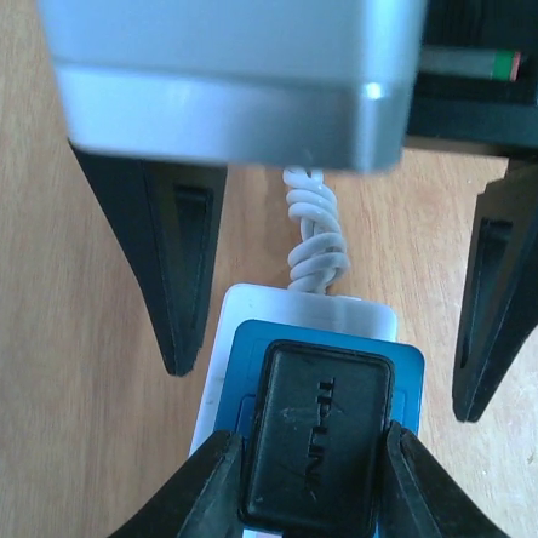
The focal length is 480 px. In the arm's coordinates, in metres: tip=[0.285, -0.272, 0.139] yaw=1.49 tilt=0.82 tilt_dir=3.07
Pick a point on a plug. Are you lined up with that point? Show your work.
Plug: pixel (315, 442)
Spot straight below the gripper: (311, 455)
Gap right in the picture: about 0.001 m
Gap up in the picture: about 0.002 m
Picture right, in the arm's axes = (cos(yaw), sin(yaw)) = (cos(1.49), sin(1.49)) = (0.081, 0.997)
Picture up, in the arm's axes = (-sin(yaw), cos(yaw)) = (-0.997, 0.081)
Move = gap right * picture right + gap up * picture up = 0.001 * (0.081, 0.997) + 0.002 * (-0.997, 0.081) = (-0.002, 0.001) m
Target = tip + move = (0.285, -0.272) + (-0.002, 0.001) = (0.283, -0.271) m
Length of the move = sqrt((-0.002)^2 + 0.001^2) = 0.002 m
Lined up (within 0.02 m)? 0.002 < 0.02, so yes
